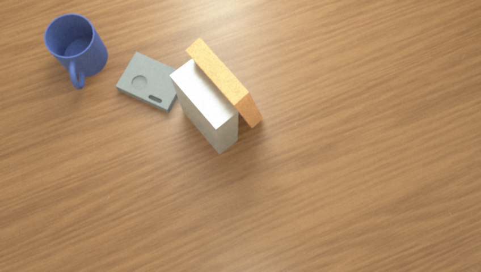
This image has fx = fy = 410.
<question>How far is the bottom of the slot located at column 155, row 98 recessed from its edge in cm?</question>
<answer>0.9</answer>
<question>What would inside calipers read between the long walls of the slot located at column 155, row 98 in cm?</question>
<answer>0.8</answer>
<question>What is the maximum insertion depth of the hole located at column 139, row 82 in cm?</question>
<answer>0.4</answer>
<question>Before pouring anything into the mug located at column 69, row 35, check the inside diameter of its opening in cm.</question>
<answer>7.7</answer>
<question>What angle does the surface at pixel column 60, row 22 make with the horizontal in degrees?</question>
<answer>90</answer>
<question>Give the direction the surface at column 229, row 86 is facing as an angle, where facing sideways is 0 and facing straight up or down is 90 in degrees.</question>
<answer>78</answer>
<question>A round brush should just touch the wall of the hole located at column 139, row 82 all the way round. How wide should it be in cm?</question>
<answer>2.8</answer>
